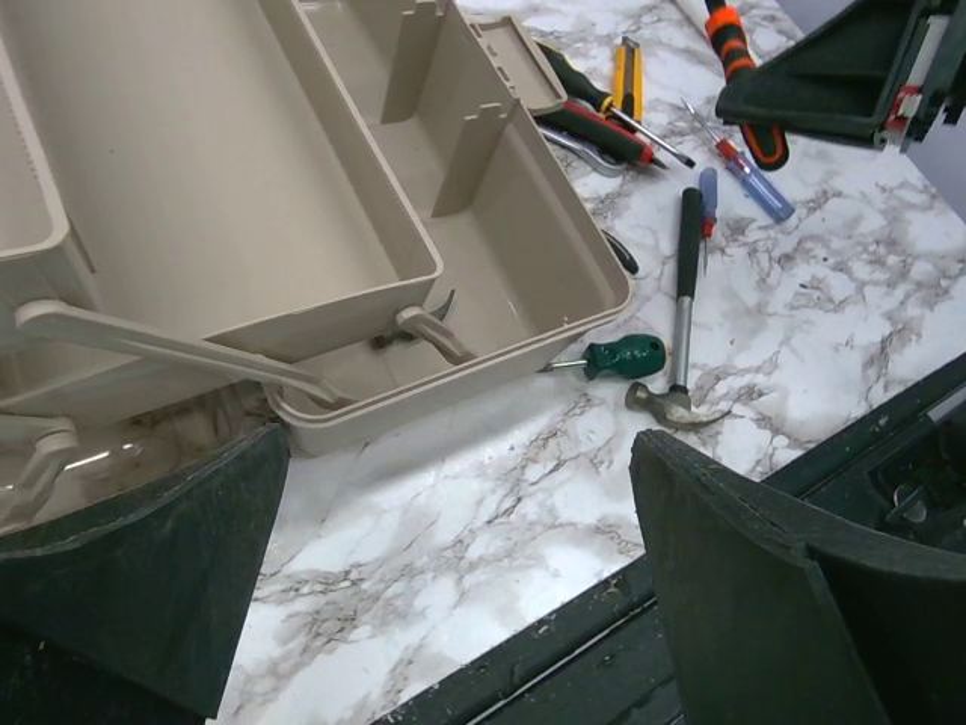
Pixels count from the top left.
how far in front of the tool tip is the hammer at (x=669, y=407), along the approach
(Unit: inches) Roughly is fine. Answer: 7 in.
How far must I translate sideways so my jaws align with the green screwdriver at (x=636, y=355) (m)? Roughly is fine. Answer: Right by 0.12 m.
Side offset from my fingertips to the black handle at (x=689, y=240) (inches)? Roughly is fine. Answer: Right by 7 in.
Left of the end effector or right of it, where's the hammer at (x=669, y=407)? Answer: Right.
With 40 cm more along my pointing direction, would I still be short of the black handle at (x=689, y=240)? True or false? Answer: False.
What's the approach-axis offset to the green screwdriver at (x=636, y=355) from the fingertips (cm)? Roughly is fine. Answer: 20 cm.
